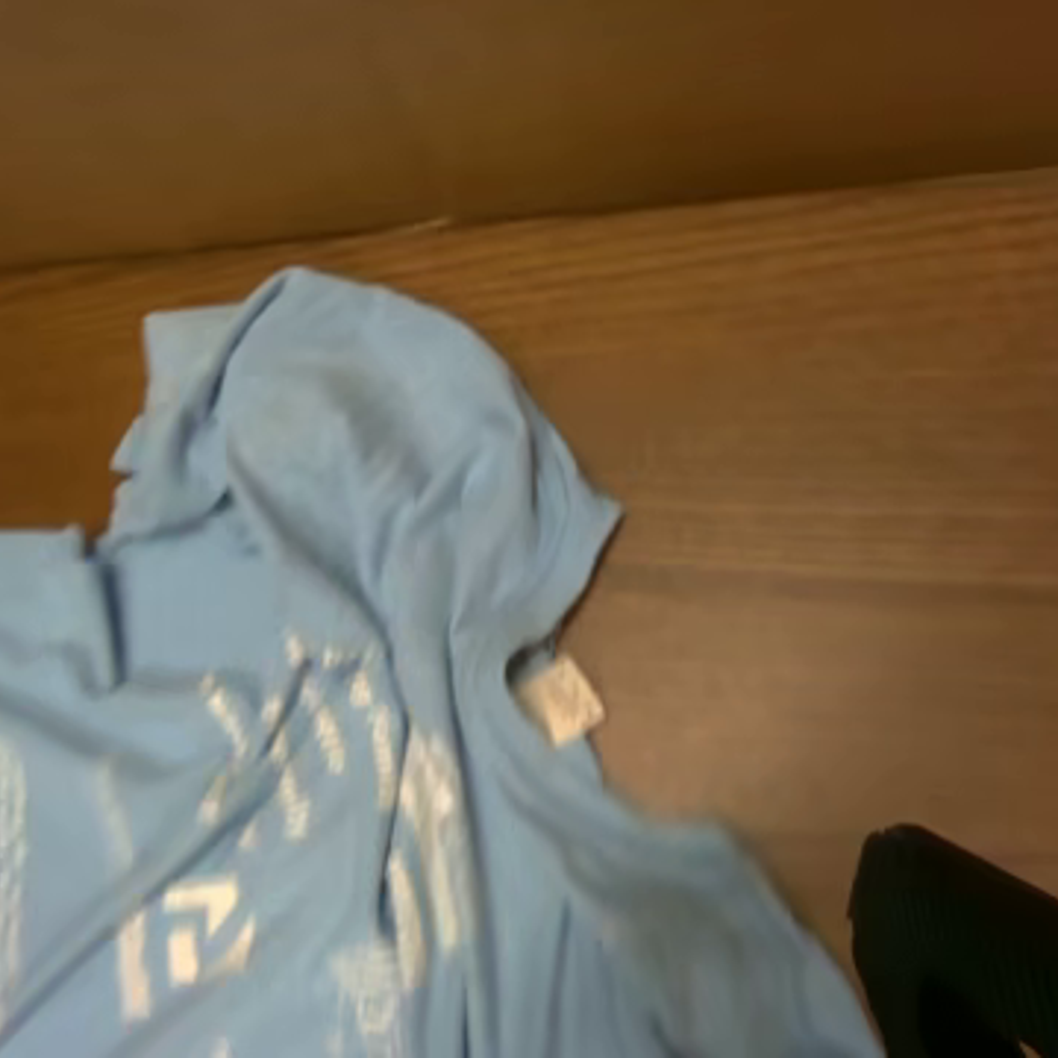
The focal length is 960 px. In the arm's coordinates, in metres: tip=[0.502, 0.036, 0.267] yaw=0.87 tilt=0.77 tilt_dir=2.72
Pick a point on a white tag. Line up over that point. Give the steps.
White tag: at (562, 703)
Going straight down, the gripper lands at: (603, 838)
Gap right in the picture: about -0.013 m
Gap up in the picture: about 0.049 m
Picture right, in the arm's axes = (cos(yaw), sin(yaw)) = (cos(0.87), sin(0.87)) = (0.645, 0.764)
Picture up, in the arm's axes = (-sin(yaw), cos(yaw)) = (-0.764, 0.645)
Move = gap right * picture right + gap up * picture up = -0.013 * (0.645, 0.764) + 0.049 * (-0.764, 0.645) = (-0.046, 0.022) m
Target = tip + move = (0.502, 0.036) + (-0.046, 0.022) = (0.456, 0.058) m
Distance to move = sqrt((-0.046)^2 + 0.022^2) = 0.051 m
Lined up before moving (within 0.02 m)? 0.051 >= 0.02, so no
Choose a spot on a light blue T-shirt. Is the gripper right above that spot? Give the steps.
Light blue T-shirt: at (301, 862)
Going straight down, the gripper lands at: (603, 838)
Gap right in the picture: about -0.119 m
Gap up in the picture: about -0.010 m
Picture right, in the arm's axes = (cos(yaw), sin(yaw)) = (cos(0.87), sin(0.87)) = (0.645, 0.764)
Picture up, in the arm's axes = (-sin(yaw), cos(yaw)) = (-0.764, 0.645)
Move = gap right * picture right + gap up * picture up = -0.119 * (0.645, 0.764) + (-0.010) * (-0.764, 0.645) = (-0.069, -0.097) m
Target = tip + move = (0.502, 0.036) + (-0.069, -0.097) = (0.433, -0.061) m
Distance to move = sqrt((-0.069)^2 + (-0.097)^2) = 0.119 m
Lined up (within 0.02 m)? 0.119 >= 0.02, so no
